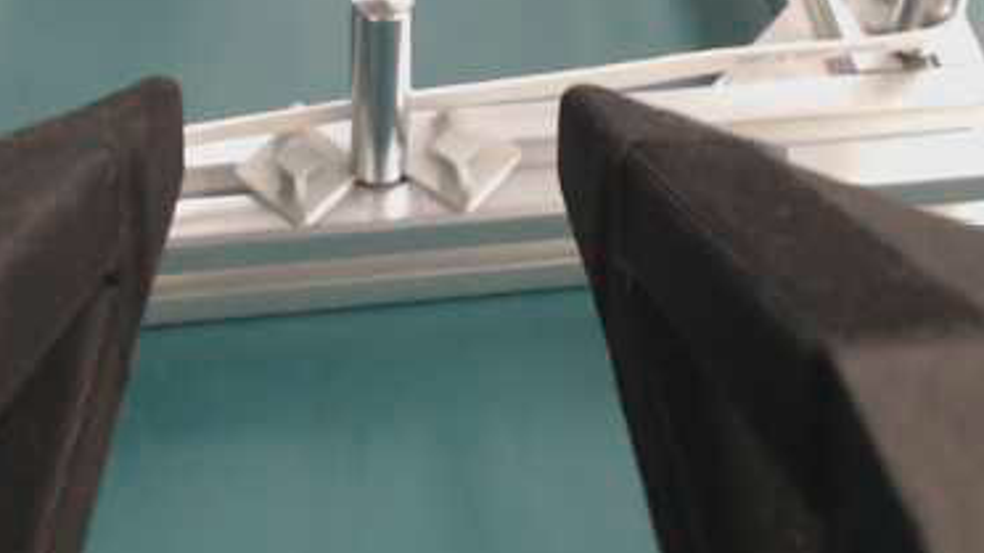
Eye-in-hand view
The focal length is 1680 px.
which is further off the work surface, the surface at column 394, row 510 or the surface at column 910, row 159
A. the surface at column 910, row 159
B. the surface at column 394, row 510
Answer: A
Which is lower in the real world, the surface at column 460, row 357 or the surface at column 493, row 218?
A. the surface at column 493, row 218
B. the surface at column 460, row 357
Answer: B
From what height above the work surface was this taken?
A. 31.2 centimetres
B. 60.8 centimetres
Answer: A
